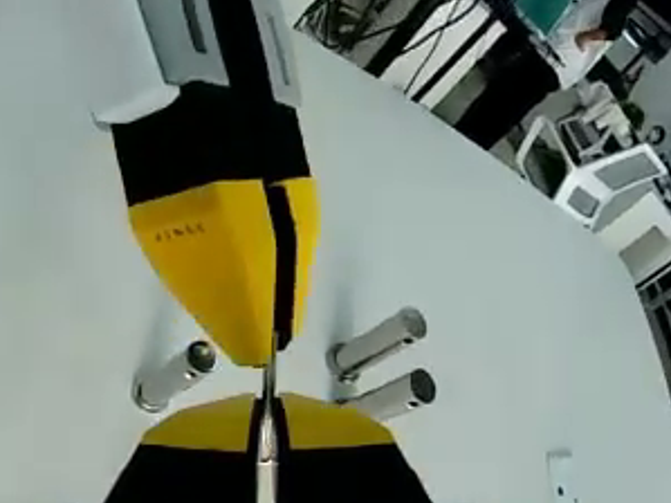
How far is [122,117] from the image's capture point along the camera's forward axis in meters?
0.089

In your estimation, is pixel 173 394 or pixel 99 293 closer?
pixel 173 394

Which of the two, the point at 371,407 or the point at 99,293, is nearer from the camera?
the point at 99,293

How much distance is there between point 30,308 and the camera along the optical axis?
18.7 cm

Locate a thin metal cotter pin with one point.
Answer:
(268, 441)

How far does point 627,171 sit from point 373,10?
1.698 meters

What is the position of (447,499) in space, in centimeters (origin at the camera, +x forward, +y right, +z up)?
(29.0, 8.3, -17.1)

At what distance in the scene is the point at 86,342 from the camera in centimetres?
19.9

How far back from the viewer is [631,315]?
31.70 inches

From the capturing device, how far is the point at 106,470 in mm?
175

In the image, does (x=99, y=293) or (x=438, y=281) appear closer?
(x=99, y=293)

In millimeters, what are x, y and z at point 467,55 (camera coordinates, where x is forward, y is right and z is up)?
(2052, 658, 892)

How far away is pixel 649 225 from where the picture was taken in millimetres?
3120

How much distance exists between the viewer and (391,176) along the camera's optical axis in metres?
0.459

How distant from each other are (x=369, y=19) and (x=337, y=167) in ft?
8.337

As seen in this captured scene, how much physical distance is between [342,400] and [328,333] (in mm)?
45

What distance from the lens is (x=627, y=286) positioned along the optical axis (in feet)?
2.902

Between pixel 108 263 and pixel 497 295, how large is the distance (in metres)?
0.374
